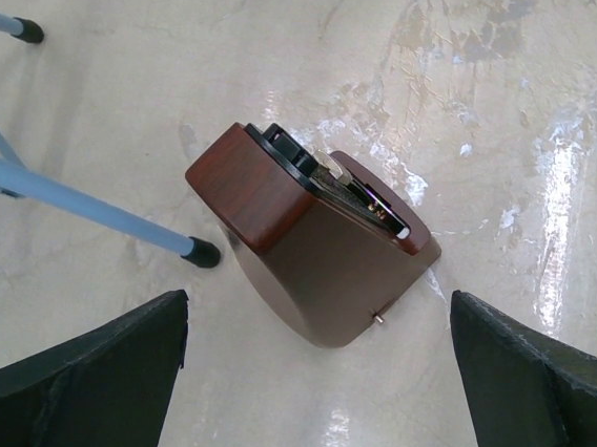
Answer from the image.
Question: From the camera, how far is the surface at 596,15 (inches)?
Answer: Approx. 13.0 inches

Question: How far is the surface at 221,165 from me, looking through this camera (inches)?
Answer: Approx. 5.5 inches

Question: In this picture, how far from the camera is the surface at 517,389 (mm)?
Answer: Approx. 89 millimetres

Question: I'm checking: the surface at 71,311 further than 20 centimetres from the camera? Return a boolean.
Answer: True

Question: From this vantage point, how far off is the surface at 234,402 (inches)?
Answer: Approx. 12.6 inches

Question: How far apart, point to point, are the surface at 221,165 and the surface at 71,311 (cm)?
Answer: Approx. 28.3 centimetres

